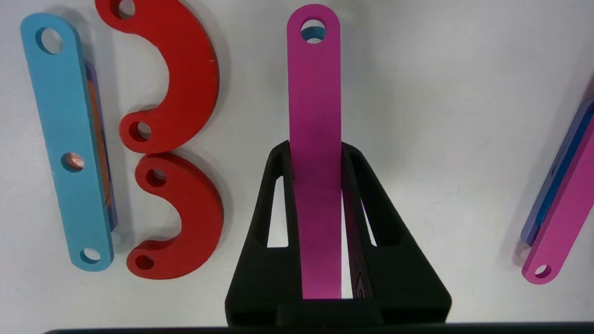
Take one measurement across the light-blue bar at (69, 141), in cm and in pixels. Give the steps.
Real size ≈ 2.2 cm
Endpoints: (46, 147), (95, 136)
Size in pixels = √((95 − 46)² + (147 − 136)²) = 50 px
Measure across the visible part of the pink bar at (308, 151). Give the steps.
Real size ≈ 1.9 cm
Endpoints: (290, 151), (341, 151)
Size in pixels = 341 − 290 = 51 px
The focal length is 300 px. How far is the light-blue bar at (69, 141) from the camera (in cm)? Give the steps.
Depth = focal length × real size ÷ size in pixels = 300 × 2.2 ÷ 50 = 13.2 cm
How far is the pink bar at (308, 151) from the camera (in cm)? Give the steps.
Depth = focal length × real size ÷ size in pixels = 300 × 1.9 ÷ 51 = 11.2 cm
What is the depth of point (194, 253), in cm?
15.7
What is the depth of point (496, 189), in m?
0.163
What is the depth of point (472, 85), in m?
0.143
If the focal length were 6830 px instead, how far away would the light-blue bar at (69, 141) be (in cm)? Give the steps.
Depth = focal length × real size ÷ size in pixels = 6830 × 2.2 ÷ 50 = 300.5 cm
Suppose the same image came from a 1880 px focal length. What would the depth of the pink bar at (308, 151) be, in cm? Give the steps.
Depth = focal length × real size ÷ size in pixels = 1880 × 1.9 ÷ 51 = 70.0 cm
